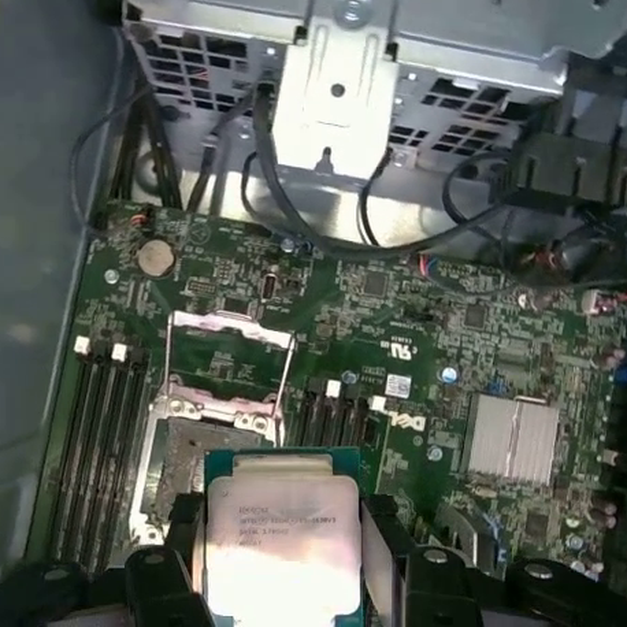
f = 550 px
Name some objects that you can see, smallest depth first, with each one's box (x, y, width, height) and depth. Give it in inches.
1. black cable: [253, 88, 252, 172]; 9.3 in
2. black cable: [68, 86, 83, 152]; 10.7 in
3. silver heatsink: [467, 394, 93, 91]; 11.3 in
4. black cable: [441, 151, 70, 95]; 11.5 in
5. black memory slot: [290, 390, 29, 56]; 11.5 in
6. black memory slot: [341, 398, 27, 48]; 11.6 in
7. black memory slot: [304, 393, 23, 53]; 11.6 in
8. green motherboard: [29, 203, 597, 373]; 11.6 in
9. black memory slot: [53, 364, 55, 196]; 11.7 in
10. black memory slot: [66, 363, 59, 200]; 11.7 in
11. black memory slot: [79, 368, 51, 203]; 11.7 in
12. black memory slot: [96, 366, 49, 204]; 11.7 in
13. black memory slot: [52, 360, 41, 196]; 11.8 in
14. black cable: [141, 89, 41, 119]; 12.6 in
15. black cable: [186, 146, 29, 66]; 12.6 in

